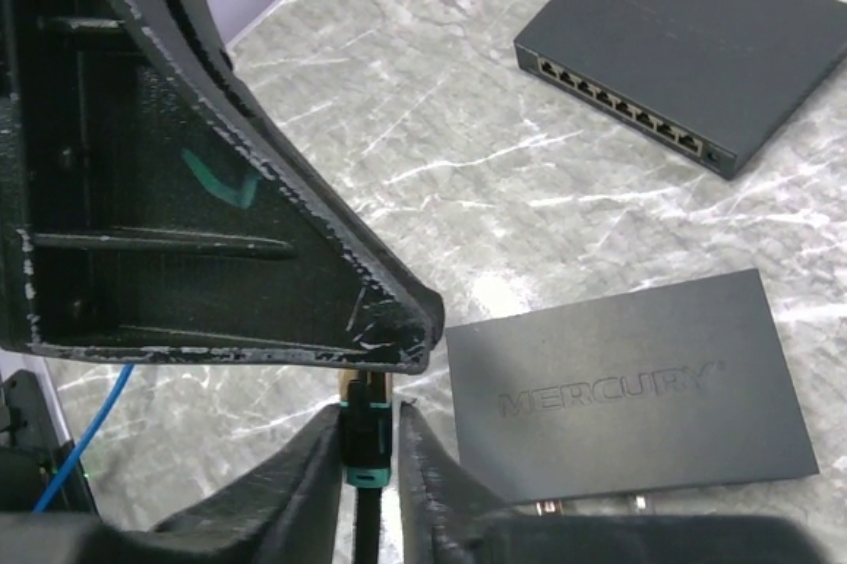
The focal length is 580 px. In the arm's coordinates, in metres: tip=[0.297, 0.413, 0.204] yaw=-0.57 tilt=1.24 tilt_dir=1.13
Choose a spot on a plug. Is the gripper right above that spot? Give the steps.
Plug: pixel (366, 440)
Going straight down, the gripper lands at: (369, 419)
Gap right in the picture ≈ 0.004 m
Gap up in the picture ≈ -0.008 m
Picture right, in the arm's axes = (cos(yaw), sin(yaw)) = (cos(-0.57), sin(-0.57)) = (0.842, -0.540)
Picture up, in the arm's axes = (-sin(yaw), cos(yaw)) = (0.540, 0.842)
Move = gap right · picture right + gap up · picture up = 0.004 · (0.842, -0.540) + (-0.008) · (0.540, 0.842) = (-0.001, -0.009) m
Target = tip + move = (0.297, 0.413) + (-0.001, -0.009) = (0.296, 0.404) m
Distance to move = √((-0.001)² + (-0.009)²) = 0.009 m
Lined up (within 0.02 m)? 0.009 < 0.02, so yes
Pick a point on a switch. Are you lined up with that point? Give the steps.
Switch: pixel (628, 386)
Going straight down, the gripper lands at: (369, 419)
Gap right in the picture ≈ 0.069 m
Gap up in the picture ≈ 0.044 m
Picture right, in the arm's axes = (cos(yaw), sin(yaw)) = (cos(-0.57), sin(-0.57)) = (0.842, -0.540)
Picture up, in the arm's axes = (-sin(yaw), cos(yaw)) = (0.540, 0.842)
Move = gap right · picture right + gap up · picture up = 0.069 · (0.842, -0.540) + 0.044 · (0.540, 0.842) = (0.082, 0.000) m
Target = tip + move = (0.297, 0.413) + (0.082, 0.000) = (0.379, 0.413) m
Distance to move = √(0.082² + 0.000²) = 0.082 m
Lined up (within 0.02 m)? 0.082 ≥ 0.02, so no
